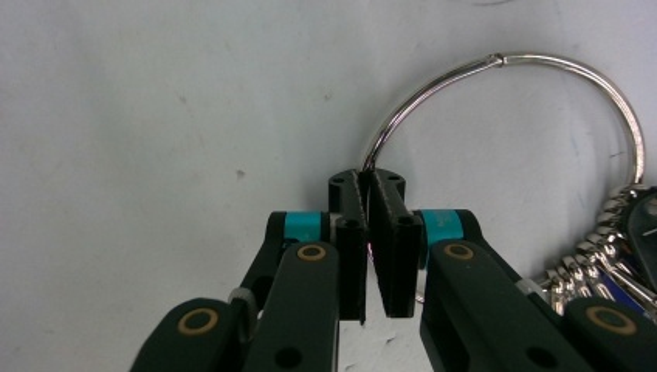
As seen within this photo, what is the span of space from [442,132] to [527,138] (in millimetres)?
27

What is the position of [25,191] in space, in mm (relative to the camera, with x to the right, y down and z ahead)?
(-91, 2, 101)

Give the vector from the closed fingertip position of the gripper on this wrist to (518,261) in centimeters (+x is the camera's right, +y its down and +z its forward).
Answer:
(5.6, 1.9, 0.1)

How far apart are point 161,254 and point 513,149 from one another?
4.54 inches

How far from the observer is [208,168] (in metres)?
0.10

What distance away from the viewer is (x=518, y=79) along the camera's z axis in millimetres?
96

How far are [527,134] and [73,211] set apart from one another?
0.462 feet

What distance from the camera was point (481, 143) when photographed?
0.10 meters

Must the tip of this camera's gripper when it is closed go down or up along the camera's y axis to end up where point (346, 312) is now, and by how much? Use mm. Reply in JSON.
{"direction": "down", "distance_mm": 21}

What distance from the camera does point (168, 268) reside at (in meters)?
0.11

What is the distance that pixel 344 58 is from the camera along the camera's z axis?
93 millimetres

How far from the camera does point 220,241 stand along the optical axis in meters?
0.11

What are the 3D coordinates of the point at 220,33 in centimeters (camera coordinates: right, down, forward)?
(-2.9, -4.1, 9.0)

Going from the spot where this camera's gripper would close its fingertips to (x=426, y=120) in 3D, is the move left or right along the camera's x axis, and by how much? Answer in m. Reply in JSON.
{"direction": "right", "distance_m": 0.020}

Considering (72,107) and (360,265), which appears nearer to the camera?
(360,265)

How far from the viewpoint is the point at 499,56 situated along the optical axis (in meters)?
0.09

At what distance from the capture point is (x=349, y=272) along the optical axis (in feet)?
0.23

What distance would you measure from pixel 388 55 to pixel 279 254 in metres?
0.06

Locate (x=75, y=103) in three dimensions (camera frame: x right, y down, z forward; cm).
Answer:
(-7.1, -2.3, 9.4)

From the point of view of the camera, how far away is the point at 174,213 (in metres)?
0.10

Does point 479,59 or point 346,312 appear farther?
point 479,59

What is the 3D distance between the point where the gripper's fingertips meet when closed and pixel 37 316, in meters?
0.11

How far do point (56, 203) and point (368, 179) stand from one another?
0.10m

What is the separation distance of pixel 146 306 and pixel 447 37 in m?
0.13

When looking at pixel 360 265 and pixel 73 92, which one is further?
pixel 73 92
